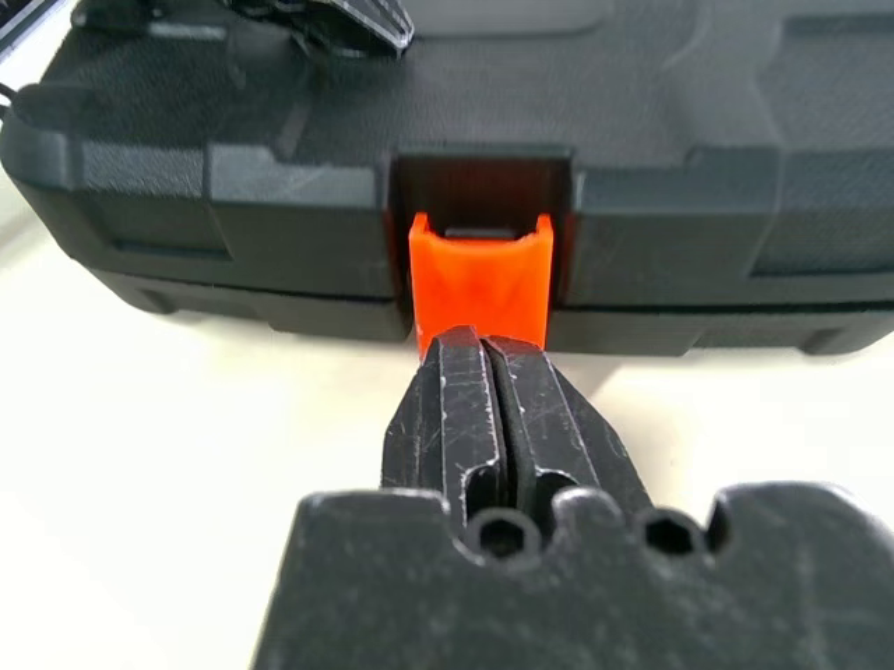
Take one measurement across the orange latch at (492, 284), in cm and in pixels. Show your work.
Real span ≈ 2.7 cm
Opposite edges: (411, 284), (551, 284)
Span in the image = 551 - 411 = 140 px
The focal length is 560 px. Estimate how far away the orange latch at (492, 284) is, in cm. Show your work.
Depth = focal length × real span / span in the image = 560 × 2.7 / 140 = 10.8 cm
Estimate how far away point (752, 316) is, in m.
0.121
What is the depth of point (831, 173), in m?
0.101
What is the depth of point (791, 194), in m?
0.100
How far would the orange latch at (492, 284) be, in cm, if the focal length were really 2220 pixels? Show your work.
Depth = focal length × real span / span in the image = 2220 × 2.7 / 140 = 42.8 cm
